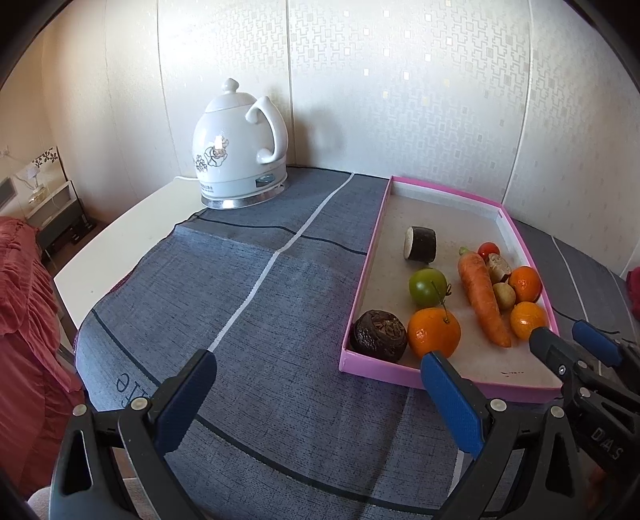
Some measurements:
depth offset the kettle located at 240,148 relative to point 497,335: 5.1 in
range the kettle located at 240,148 to the tray located at 362,279: 9.7 in
point 408,149 camera depth: 13.5 in
estimated 3D distance, point 415,396 to point 497,335: 3.5 in
true distance point 313,278 to point 408,149: 11.3 in
lens-to-tray located at 362,279 distance: 7.4 in
distance point 175,383 to point 264,132: 12.6 in
